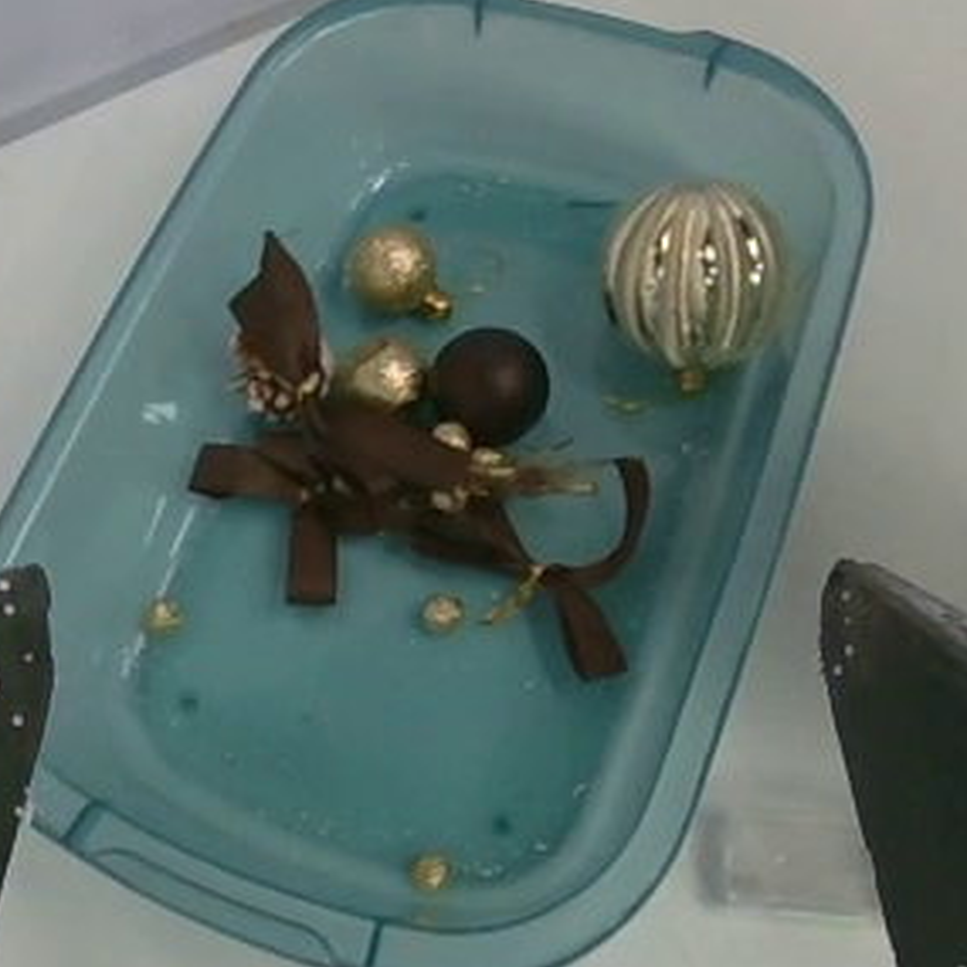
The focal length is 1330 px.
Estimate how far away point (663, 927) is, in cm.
45.7
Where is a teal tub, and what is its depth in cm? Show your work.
Position in the image: (778, 123)
Endpoints: (82, 356), (767, 585)
Apparent size = √((767 − 82)² + (585 − 356)²) = 722 px
Real size ≈ 25.3 cm
Distance = focal length × real size ÷ apparent size = 1330 × 25.3 ÷ 722 = 46.6 cm
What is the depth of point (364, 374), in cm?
52.2
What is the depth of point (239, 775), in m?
0.49
